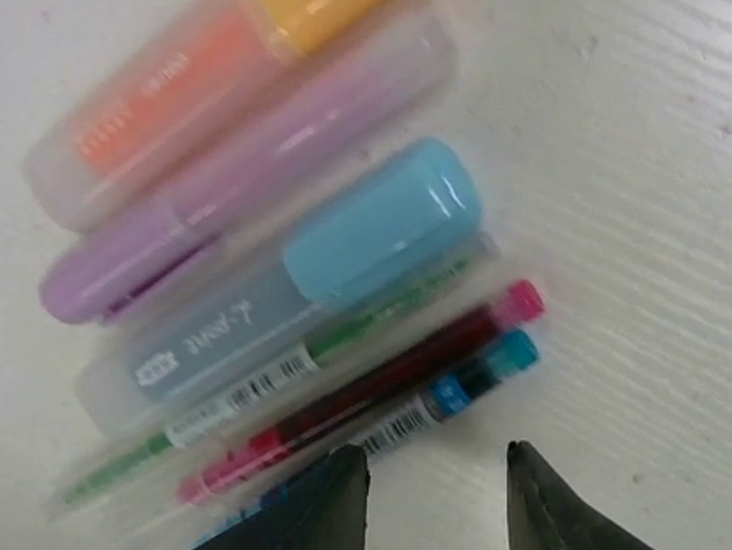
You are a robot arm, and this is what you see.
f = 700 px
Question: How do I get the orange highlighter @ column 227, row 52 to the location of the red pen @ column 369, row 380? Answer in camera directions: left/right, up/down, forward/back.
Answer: Right: 0.027 m, down: 0.071 m and forward: 0.025 m.

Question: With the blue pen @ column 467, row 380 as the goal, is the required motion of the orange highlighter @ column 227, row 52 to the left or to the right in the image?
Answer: Right.

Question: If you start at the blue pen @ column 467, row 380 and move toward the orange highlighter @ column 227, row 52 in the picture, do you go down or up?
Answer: Up.

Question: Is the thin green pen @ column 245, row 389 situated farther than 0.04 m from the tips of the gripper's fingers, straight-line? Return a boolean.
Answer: True

